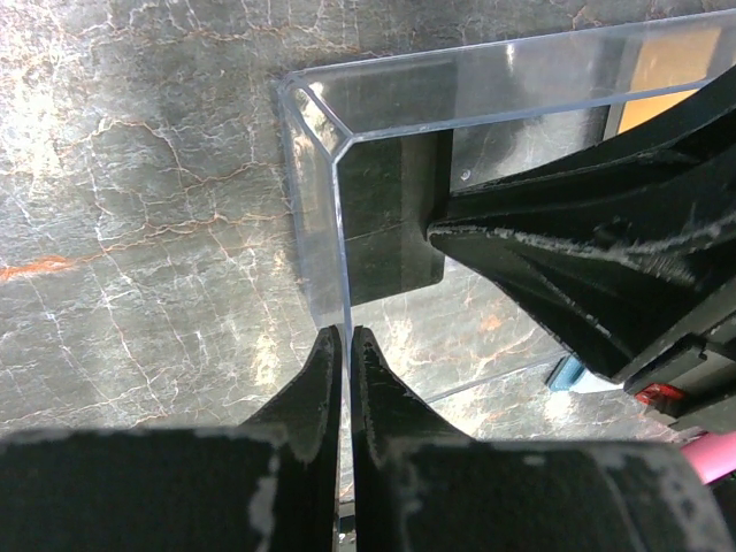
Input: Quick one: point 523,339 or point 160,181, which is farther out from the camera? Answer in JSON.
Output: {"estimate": "point 523,339"}
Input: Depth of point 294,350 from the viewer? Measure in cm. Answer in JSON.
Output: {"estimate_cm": 21.7}
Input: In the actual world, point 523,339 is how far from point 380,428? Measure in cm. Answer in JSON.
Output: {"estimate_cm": 21.1}
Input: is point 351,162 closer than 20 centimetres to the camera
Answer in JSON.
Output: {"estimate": true}
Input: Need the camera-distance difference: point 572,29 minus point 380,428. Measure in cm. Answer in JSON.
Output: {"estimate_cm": 10.0}
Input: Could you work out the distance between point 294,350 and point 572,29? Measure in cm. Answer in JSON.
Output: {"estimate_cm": 16.3}
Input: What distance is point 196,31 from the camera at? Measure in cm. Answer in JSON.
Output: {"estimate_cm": 13.6}
